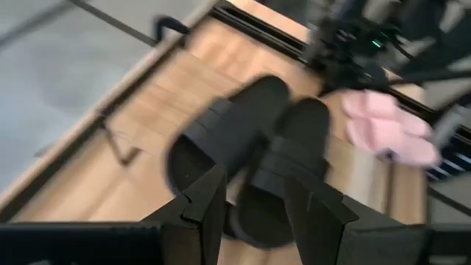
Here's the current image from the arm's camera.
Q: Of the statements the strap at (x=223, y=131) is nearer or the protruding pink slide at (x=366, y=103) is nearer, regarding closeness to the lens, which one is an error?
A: The protruding pink slide is nearer.
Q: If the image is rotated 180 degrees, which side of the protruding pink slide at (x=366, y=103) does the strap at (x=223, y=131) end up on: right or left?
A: Right.
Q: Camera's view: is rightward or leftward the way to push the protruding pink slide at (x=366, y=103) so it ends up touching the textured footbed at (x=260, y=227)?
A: Leftward.
